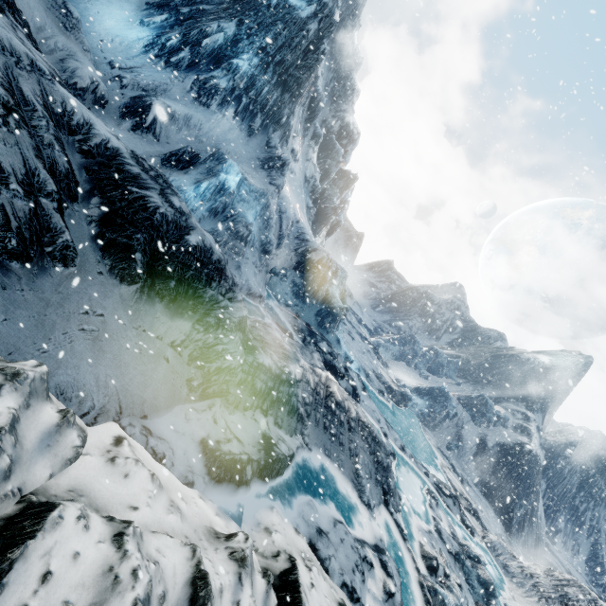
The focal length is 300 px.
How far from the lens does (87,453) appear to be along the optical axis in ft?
16.9

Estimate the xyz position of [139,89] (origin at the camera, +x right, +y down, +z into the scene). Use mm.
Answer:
(-10293, -13455, 19094)

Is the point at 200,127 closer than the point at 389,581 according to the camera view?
No

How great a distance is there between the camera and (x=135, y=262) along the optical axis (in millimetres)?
8352

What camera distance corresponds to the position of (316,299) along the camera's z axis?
87.2 feet

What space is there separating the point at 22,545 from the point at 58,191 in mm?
7090

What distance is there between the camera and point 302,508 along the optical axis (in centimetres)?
943

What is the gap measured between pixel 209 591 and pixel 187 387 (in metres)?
4.70

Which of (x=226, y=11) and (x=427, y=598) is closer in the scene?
(x=427, y=598)

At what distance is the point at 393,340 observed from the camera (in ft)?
200

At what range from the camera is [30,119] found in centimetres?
711

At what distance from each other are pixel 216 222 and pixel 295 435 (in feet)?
40.6

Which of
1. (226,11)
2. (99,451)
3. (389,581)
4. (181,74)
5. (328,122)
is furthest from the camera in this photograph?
(328,122)

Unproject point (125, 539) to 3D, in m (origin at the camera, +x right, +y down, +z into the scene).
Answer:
(-2.31, 3.08, 3.95)

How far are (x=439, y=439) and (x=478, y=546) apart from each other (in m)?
20.9

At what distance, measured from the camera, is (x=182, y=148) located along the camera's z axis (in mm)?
17344

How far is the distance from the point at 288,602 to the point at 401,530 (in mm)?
10465

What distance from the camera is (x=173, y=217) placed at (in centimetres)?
958

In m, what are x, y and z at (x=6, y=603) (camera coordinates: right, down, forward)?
(-2.89, 2.93, 2.95)

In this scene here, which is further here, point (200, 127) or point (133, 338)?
point (200, 127)

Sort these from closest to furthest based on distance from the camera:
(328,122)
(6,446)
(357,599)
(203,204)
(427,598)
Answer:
(6,446), (357,599), (427,598), (203,204), (328,122)

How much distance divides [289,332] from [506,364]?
64909 mm

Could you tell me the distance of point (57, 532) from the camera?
11.5ft
